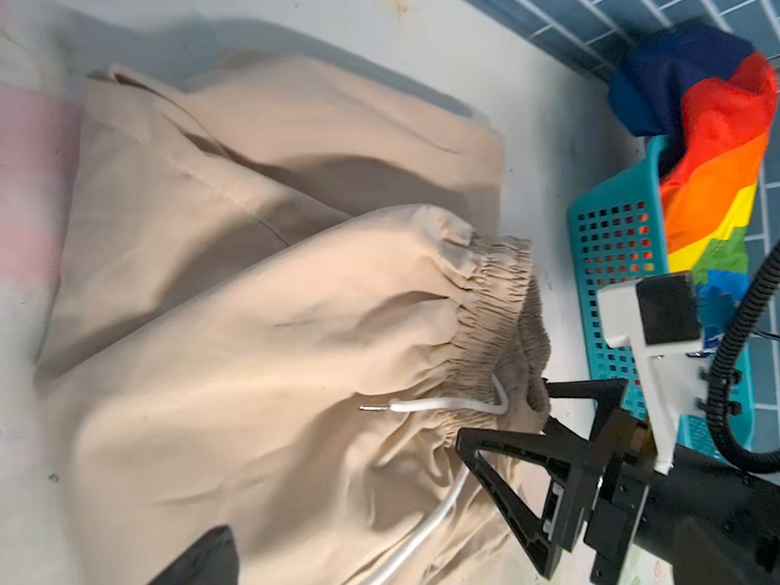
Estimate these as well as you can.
Prompt: Along the viewing direction, how far away is the rainbow-striped shorts near (710, 160)?
Response: That's 40.7 cm.

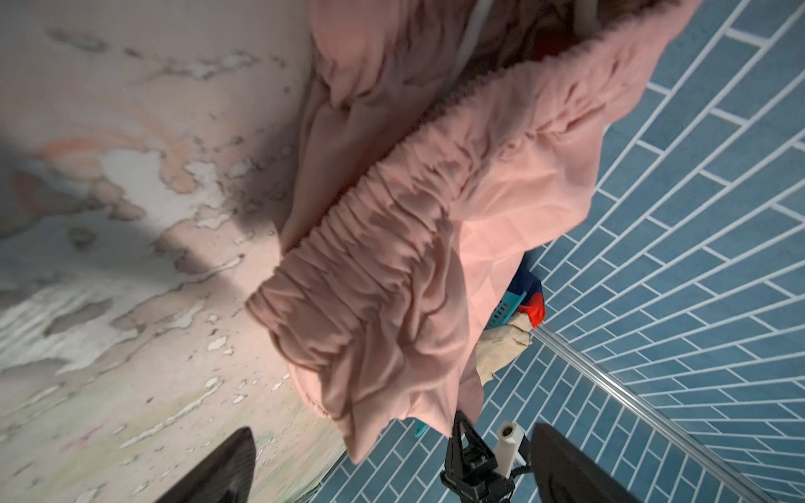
Prompt: Along the viewing direction, how far away is the ruched waistband near (357, 269)?
Response: That's 8.2 cm.

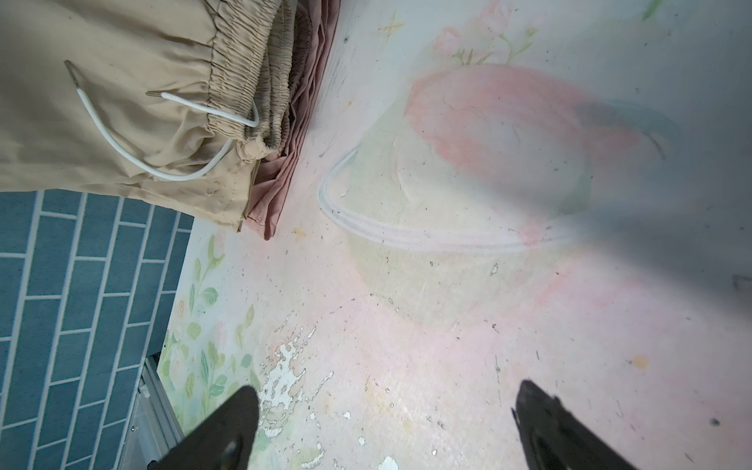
Prompt: Along the viewing direction, how far away is the pink shorts near (285, 174)?
Response: That's 32.3 cm.

